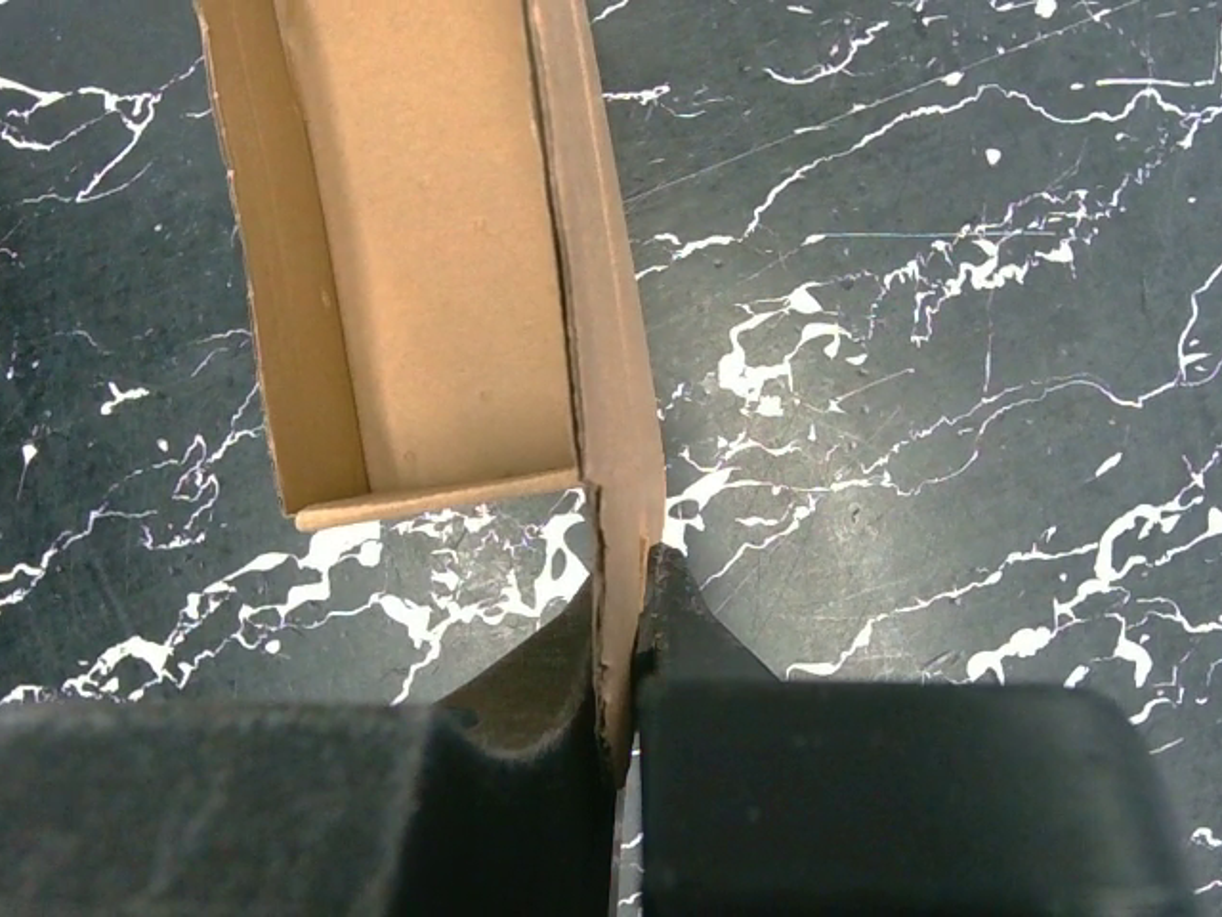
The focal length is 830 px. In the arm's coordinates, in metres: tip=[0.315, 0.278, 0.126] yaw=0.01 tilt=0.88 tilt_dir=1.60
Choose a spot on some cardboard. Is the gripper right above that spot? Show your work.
Cardboard: pixel (409, 113)
Going straight down, the gripper lands at: (659, 526)
Offset right in the image ≈ -0.076 m
Offset up in the image ≈ 0.128 m
Image right, in the arm's axes = (cos(yaw), sin(yaw)) = (cos(0.01), sin(0.01)) = (1.000, 0.010)
Image up, in the arm's axes = (-sin(yaw), cos(yaw)) = (-0.010, 1.000)
Move = offset right × image right + offset up × image up = -0.076 × (1.000, 0.010) + 0.128 × (-0.010, 1.000) = (-0.077, 0.127) m
Goal = tip + move = (0.315, 0.278) + (-0.077, 0.127) = (0.238, 0.405) m
Length of the move = √((-0.077)² + 0.127²) = 0.149 m
Lined up (within 0.02 m)? 0.149 ≥ 0.02, so no
